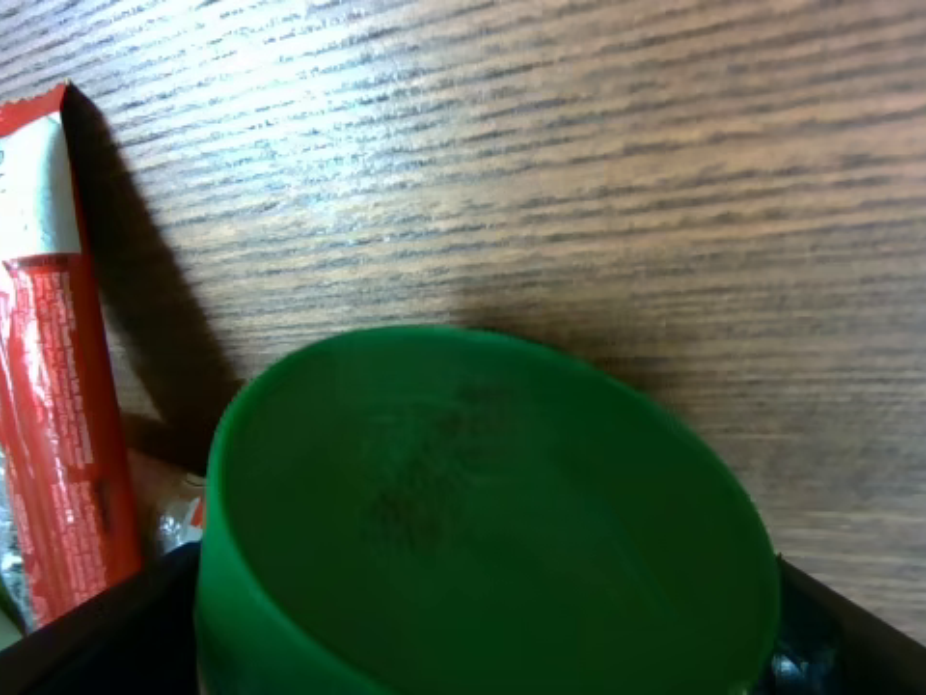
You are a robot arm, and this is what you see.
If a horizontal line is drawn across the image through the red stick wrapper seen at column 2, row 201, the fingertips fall below it.
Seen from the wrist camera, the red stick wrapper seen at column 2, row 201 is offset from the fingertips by 8.2 centimeters left.
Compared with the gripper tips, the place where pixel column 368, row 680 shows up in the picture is lower.
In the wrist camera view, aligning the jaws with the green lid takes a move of 0.2 centimeters right and 2.4 centimeters up.
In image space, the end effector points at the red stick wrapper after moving up.
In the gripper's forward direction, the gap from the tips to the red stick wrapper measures 3.6 centimeters.
